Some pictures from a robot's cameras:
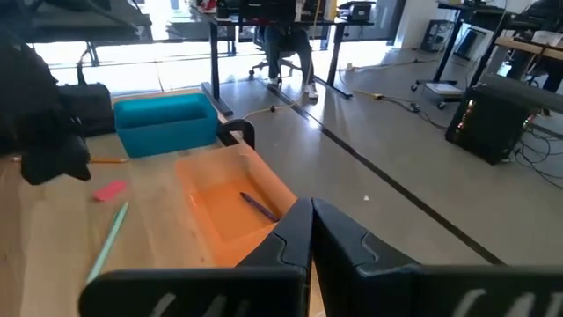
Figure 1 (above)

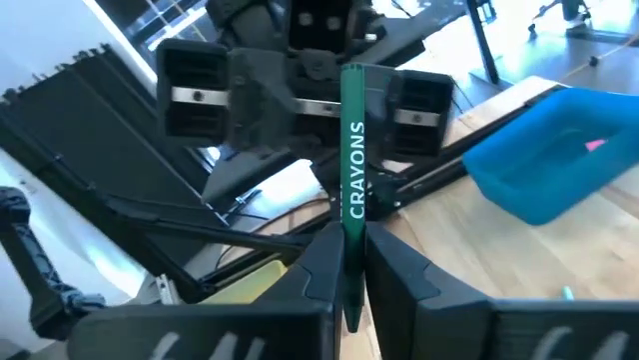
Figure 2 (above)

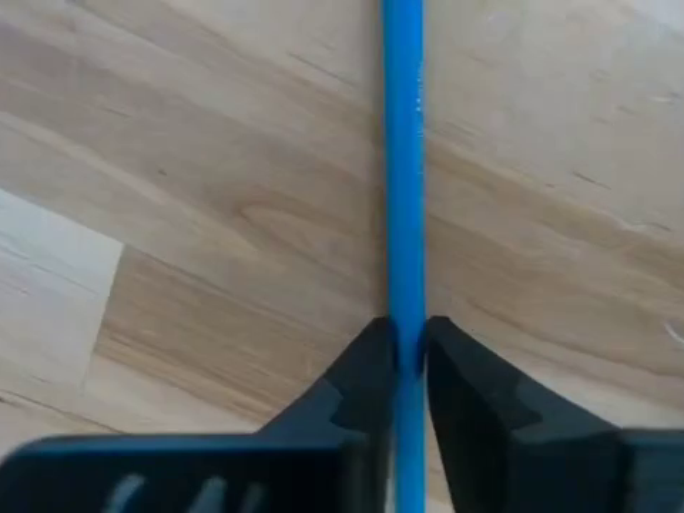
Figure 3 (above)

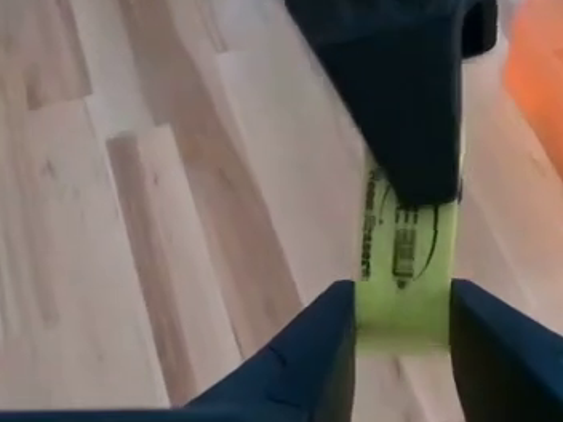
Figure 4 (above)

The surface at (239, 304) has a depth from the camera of 32 centimeters.
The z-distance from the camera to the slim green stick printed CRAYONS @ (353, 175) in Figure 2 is 10 centimeters.
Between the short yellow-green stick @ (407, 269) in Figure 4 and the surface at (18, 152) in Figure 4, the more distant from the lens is the surface at (18, 152) in Figure 4.
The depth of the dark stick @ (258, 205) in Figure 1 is 46 centimeters.
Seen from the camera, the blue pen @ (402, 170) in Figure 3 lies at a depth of 9 centimeters.
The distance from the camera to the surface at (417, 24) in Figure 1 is 489 centimeters.
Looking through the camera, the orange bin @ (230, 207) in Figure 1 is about 46 centimeters away.
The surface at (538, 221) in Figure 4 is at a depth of 33 centimeters.
